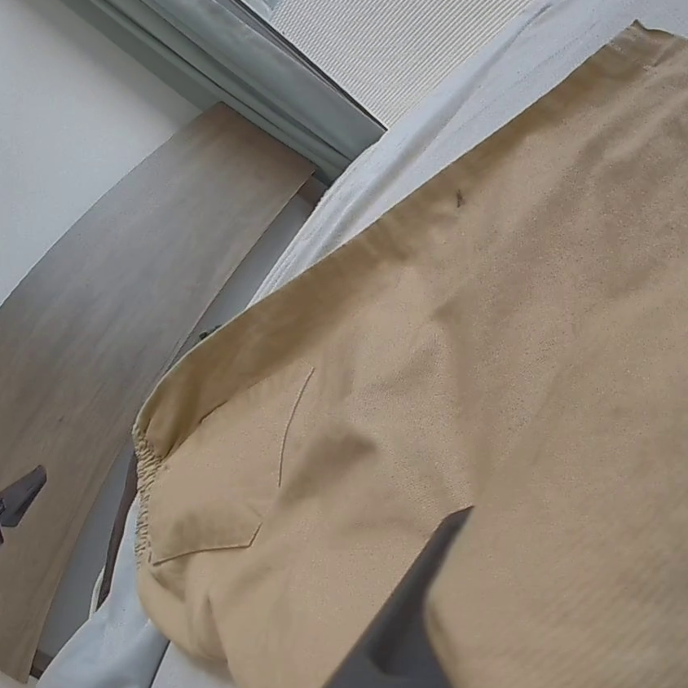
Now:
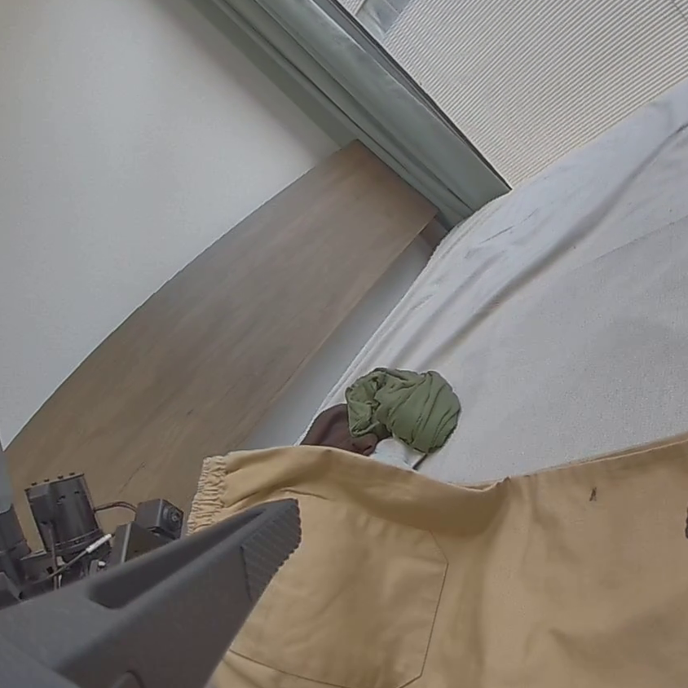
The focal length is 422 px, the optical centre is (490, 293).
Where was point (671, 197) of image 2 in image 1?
[523, 65]
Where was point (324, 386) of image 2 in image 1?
hidden
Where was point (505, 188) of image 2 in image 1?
[383, 131]
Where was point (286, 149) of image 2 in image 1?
[144, 120]
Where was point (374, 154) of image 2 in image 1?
[241, 114]
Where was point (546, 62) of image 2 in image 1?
out of view
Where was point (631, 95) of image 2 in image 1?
[505, 14]
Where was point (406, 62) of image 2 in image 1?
[266, 10]
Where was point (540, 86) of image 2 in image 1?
[408, 16]
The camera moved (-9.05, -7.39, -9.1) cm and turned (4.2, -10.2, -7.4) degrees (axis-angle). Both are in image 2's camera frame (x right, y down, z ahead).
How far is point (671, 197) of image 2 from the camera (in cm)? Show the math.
Same point in image 1: (523, 65)
Lens distortion: too large to triangulate
Depth ≈ 49.0 cm
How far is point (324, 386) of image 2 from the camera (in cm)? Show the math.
Same point in image 1: hidden, so can't triangulate
Depth ≈ 105.0 cm
